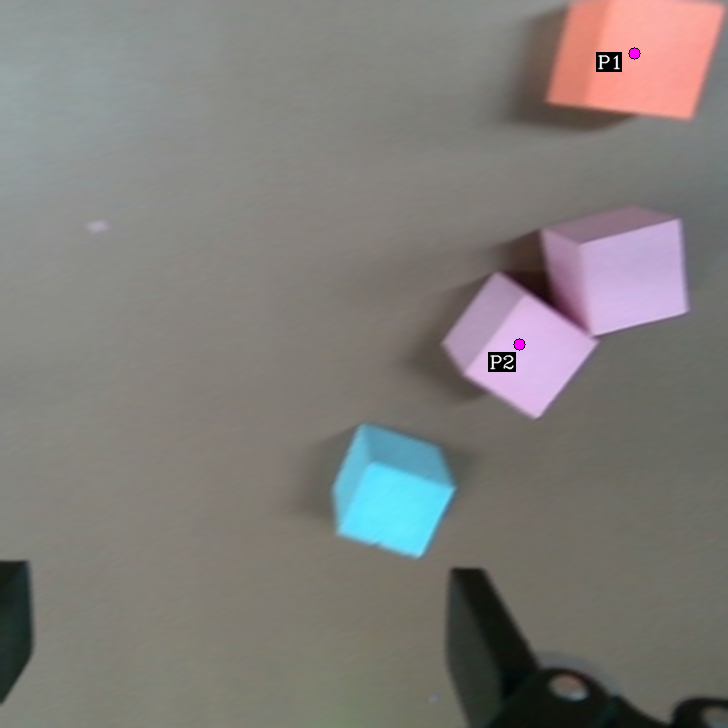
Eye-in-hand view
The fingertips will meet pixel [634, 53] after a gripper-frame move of 20.2 cm to the right, 19.8 cm up and 24.1 cm forward.
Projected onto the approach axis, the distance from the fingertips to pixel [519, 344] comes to 27.8 cm.
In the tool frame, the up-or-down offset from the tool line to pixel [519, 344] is 3.3 cm up.
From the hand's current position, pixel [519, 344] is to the right.
